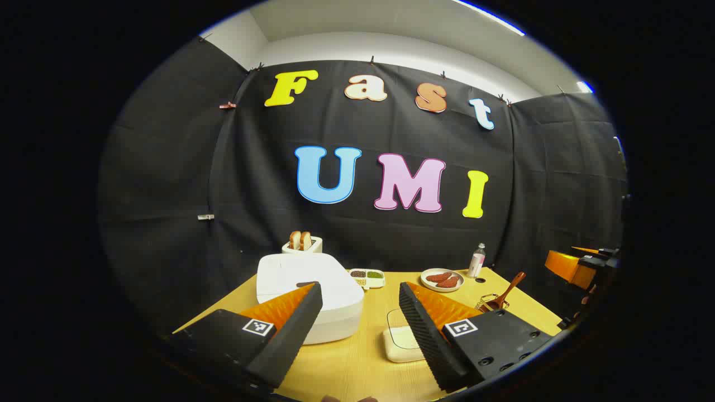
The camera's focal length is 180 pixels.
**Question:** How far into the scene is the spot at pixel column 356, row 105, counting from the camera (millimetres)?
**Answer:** 807 mm

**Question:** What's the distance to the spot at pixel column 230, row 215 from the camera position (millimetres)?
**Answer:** 798 mm

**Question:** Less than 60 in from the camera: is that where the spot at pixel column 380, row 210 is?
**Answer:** yes

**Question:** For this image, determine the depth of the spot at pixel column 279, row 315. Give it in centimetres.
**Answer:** 7.9 cm

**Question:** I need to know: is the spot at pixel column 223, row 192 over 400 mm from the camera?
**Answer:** yes

